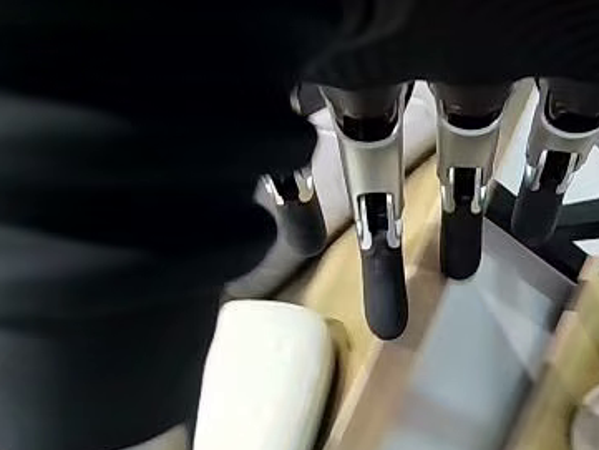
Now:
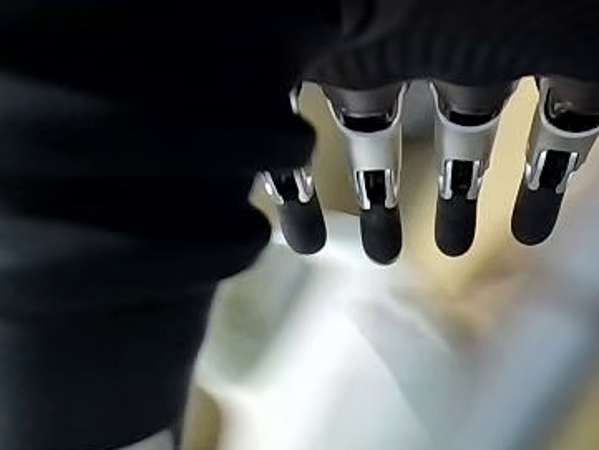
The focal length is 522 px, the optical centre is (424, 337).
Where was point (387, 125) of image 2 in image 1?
on the gripper
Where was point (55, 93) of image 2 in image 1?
on the gripper
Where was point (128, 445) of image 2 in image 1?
on the gripper
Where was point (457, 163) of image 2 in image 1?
on the gripper
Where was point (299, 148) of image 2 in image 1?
on the gripper
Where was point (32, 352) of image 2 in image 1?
on the gripper
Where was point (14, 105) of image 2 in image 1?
on the gripper
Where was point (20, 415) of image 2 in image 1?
on the gripper
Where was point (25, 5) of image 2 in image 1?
on the gripper
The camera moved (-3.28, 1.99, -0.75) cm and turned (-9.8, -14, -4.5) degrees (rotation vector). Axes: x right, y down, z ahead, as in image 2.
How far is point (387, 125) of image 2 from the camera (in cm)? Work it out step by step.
In image 1: it moves with the camera, so can't triangulate
Depth by eye: about 13.3 cm
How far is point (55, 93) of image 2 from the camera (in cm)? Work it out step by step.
In image 1: it moves with the camera, so can't triangulate
Depth by eye: about 4.4 cm
